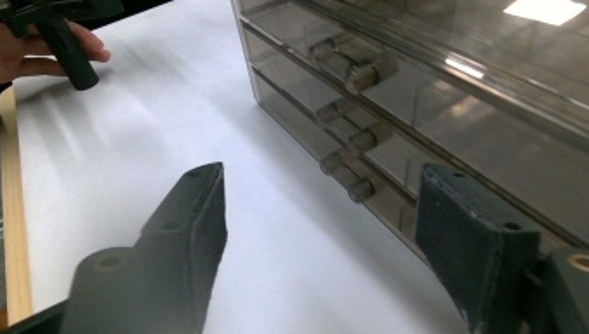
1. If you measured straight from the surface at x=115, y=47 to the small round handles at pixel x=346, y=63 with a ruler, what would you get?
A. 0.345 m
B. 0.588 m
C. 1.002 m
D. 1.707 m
A
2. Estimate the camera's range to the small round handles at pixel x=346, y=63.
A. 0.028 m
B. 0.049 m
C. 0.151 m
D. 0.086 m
C
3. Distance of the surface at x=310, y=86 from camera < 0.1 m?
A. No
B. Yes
A
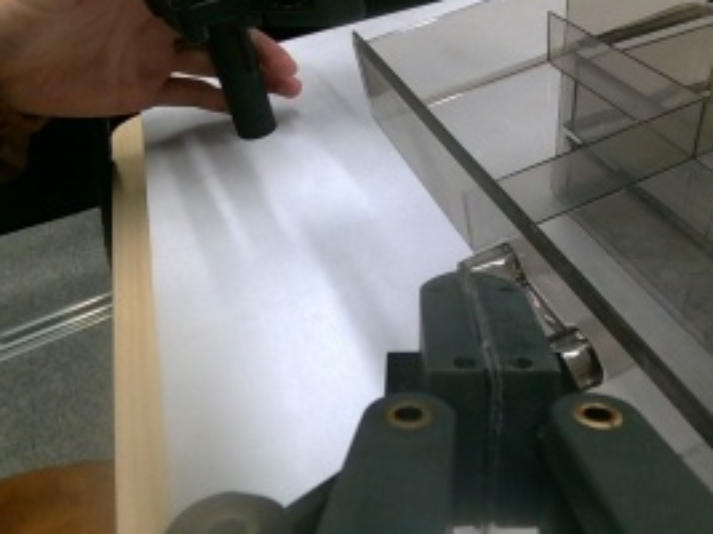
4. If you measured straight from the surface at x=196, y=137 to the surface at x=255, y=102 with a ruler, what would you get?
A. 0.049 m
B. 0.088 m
A
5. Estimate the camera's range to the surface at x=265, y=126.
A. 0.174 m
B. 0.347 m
B
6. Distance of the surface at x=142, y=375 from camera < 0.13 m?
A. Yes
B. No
B
